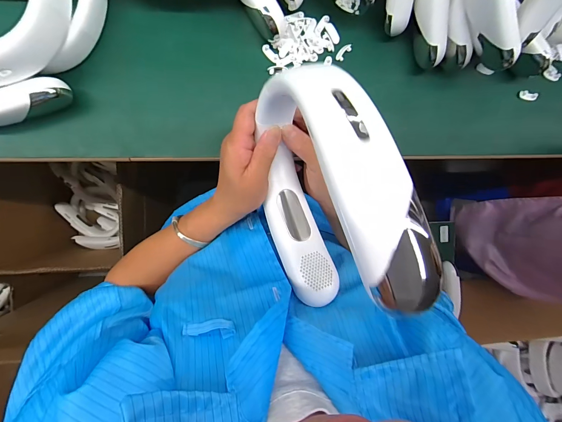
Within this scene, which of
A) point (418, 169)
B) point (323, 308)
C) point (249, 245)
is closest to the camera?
point (323, 308)

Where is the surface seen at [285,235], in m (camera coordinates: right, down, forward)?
(0.004, 0.026, 0.321)

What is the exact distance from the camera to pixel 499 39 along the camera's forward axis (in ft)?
1.196

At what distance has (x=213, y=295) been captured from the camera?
29.4cm

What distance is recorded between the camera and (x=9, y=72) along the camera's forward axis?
321mm

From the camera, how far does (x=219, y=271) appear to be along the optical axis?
33.2cm

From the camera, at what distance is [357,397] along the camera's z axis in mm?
205

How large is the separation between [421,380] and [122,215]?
22.95 inches

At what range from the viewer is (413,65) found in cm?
45.6

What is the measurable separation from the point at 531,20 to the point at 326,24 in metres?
0.250

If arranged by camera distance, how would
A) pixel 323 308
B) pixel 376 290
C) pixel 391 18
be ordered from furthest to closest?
pixel 391 18
pixel 323 308
pixel 376 290

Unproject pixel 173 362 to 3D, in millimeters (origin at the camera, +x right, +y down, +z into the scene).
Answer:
(-78, 110, 216)

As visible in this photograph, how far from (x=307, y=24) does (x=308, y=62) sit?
4.9 cm

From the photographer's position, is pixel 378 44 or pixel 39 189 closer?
pixel 378 44

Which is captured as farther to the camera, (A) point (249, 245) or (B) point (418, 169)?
(B) point (418, 169)

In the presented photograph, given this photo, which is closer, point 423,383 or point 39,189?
point 423,383

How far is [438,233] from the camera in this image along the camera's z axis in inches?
31.73

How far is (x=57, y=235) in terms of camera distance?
95.2cm

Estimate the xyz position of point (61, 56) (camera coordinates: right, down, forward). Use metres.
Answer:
(-0.260, -0.182, 0.351)

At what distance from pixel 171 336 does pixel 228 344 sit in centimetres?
4.6

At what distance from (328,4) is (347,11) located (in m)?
0.027

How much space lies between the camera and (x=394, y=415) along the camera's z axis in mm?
196

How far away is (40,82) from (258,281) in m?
0.342
